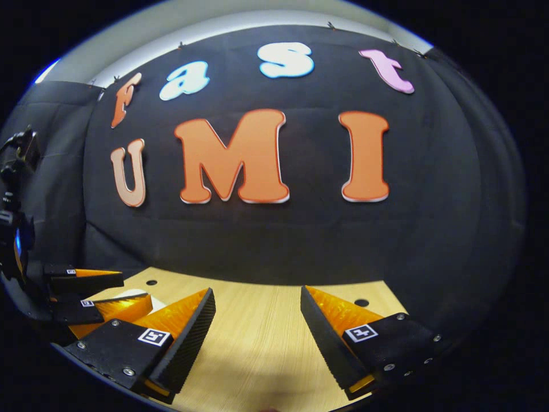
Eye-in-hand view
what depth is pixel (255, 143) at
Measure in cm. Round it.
Roughly 48cm from the viewpoint.
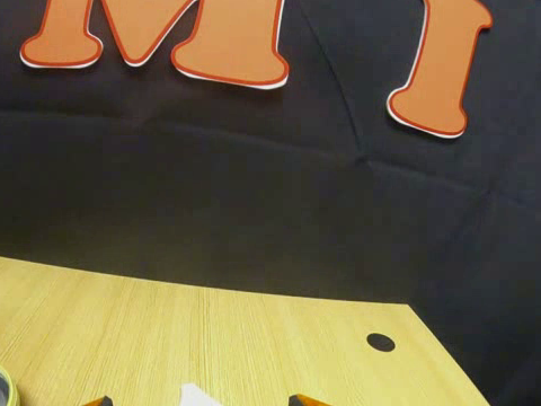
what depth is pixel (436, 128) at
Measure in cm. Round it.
Roughly 50cm from the viewpoint.
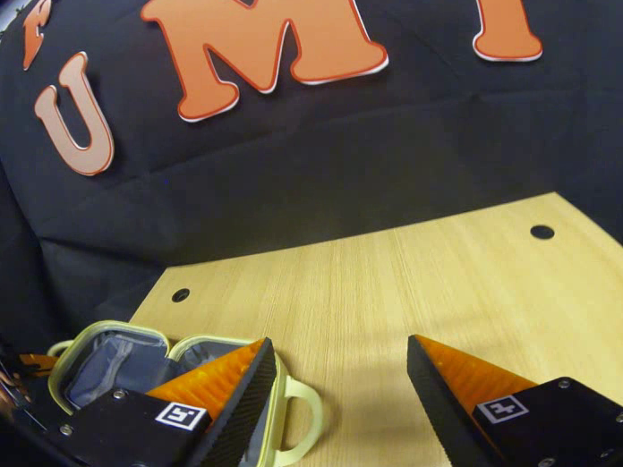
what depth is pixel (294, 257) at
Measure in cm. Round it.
Roughly 63cm from the viewpoint.
